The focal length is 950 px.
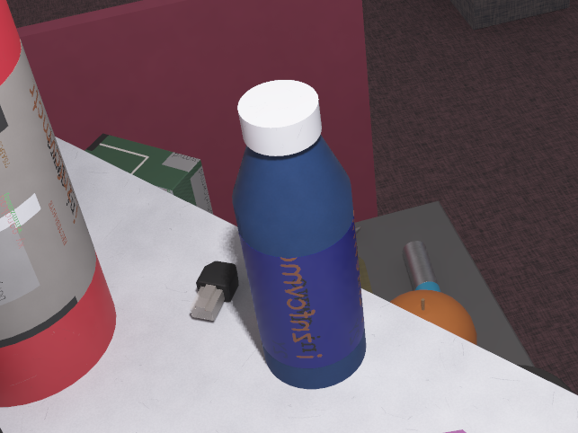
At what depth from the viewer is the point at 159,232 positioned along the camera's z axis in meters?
0.518

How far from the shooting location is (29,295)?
0.404 m

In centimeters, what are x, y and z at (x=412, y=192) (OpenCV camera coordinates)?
(26.5, -5.1, 203.7)

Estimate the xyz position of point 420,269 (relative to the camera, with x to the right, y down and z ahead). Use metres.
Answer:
(0.110, 0.044, 0.792)

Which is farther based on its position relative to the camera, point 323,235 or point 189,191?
point 189,191

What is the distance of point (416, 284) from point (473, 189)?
127.4cm

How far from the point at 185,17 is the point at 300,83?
0.658 meters

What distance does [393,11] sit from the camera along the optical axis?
2.598 meters

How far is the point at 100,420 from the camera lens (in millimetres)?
429

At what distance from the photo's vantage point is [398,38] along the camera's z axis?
249.4cm

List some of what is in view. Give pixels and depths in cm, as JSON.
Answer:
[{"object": "plug", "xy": [214, 289], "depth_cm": 46.5}, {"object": "bottle", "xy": [298, 238], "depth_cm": 36.5}]

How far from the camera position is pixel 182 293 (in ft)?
1.580

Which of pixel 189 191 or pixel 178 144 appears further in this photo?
pixel 178 144

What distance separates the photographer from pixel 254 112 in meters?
0.348

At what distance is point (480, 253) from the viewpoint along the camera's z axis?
1.879m

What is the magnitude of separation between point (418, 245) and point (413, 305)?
12.8 centimetres

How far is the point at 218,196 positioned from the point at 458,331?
1.714 feet

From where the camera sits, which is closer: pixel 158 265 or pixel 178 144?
pixel 158 265
